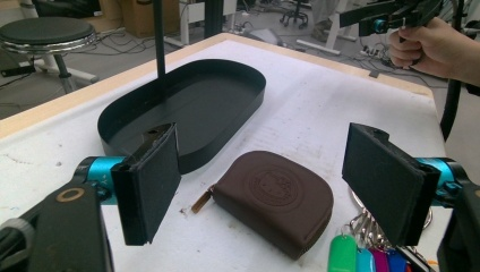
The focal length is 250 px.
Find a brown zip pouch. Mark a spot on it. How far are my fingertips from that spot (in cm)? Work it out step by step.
Where the fingertips would meet: pixel (261, 140), depth ≈ 11.2 cm
Brown zip pouch: pixel (277, 196), depth ≈ 23.2 cm
Forward = object depth − fingertip depth = 23.2 − 11.2 = 12.0 cm
Right of the fingertips ≈ 2.6 cm
Down from the fingertips ≈ 5.5 cm
Total distance = √(forward² + right² + down²) = √(12.0² + 2.6² + 5.5²) = 13.5 cm
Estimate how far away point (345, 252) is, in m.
0.22
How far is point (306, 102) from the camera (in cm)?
43.7
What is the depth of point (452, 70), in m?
0.38
